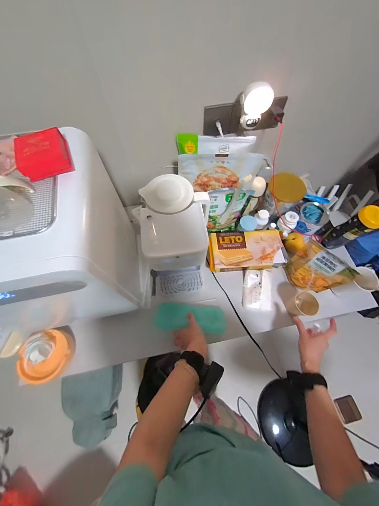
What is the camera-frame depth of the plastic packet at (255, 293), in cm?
70.2
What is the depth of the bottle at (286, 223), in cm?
73.1
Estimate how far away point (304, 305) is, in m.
0.604
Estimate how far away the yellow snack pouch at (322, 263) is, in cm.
63.8
